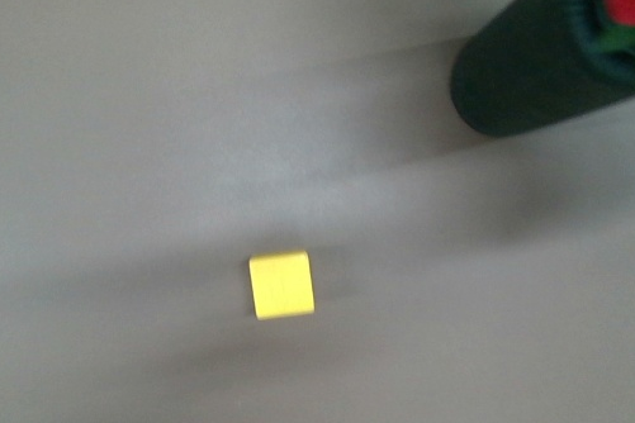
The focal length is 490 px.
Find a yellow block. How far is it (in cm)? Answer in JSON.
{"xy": [280, 276], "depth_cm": 41.1}
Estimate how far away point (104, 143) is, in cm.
43.5
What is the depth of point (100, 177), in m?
0.439
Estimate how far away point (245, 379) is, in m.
0.469
